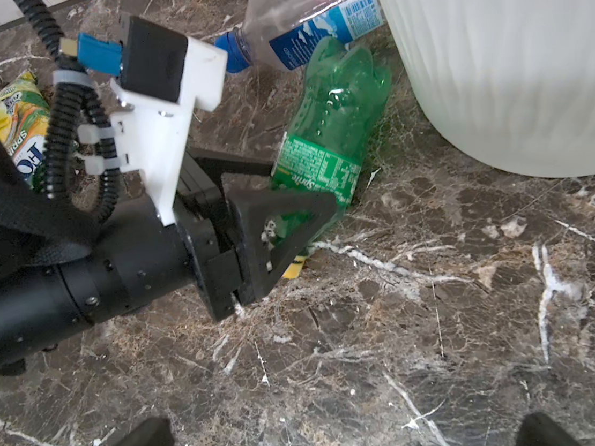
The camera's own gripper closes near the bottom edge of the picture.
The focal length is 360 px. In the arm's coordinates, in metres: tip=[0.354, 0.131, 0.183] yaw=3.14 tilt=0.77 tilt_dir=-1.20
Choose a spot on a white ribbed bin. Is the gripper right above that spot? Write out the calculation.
White ribbed bin: pixel (584, 30)
Going straight down, the gripper lands at: (425, 363)
Error right in the image ≈ 0.074 m
Error up in the image ≈ 0.107 m
Image right, in the arm's axes = (cos(yaw), sin(yaw)) = (cos(3.14), sin(3.14)) = (-1.000, 0.002)
Image up, in the arm's axes = (-sin(yaw), cos(yaw)) = (-0.002, -1.000)
Move = error right × image right + error up × image up = 0.074 × (-1.000, 0.002) + 0.107 × (-0.002, -1.000) = (-0.074, -0.107) m
Target = tip + move = (0.354, 0.131) + (-0.074, -0.107) = (0.280, 0.024) m
Length of the move = √((-0.074)² + (-0.107)²) = 0.130 m
Lined up (within 0.02 m)? 0.130 ≥ 0.02, so no
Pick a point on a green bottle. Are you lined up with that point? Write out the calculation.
Green bottle: pixel (341, 108)
Going straight down, the gripper lands at: (425, 363)
Error right in the image ≈ -0.041 m
Error up in the image ≈ 0.163 m
Image right, in the arm's axes = (cos(yaw), sin(yaw)) = (cos(3.14), sin(3.14)) = (-1.000, 0.002)
Image up, in the arm's axes = (-sin(yaw), cos(yaw)) = (-0.002, -1.000)
Move = error right × image right + error up × image up = -0.041 × (-1.000, 0.002) + 0.163 × (-0.002, -1.000) = (0.041, -0.163) m
Target = tip + move = (0.354, 0.131) + (0.041, -0.163) = (0.395, -0.032) m
Length of the move = √(0.041² + (-0.163)²) = 0.168 m
Lined up (within 0.02 m)? 0.168 ≥ 0.02, so no
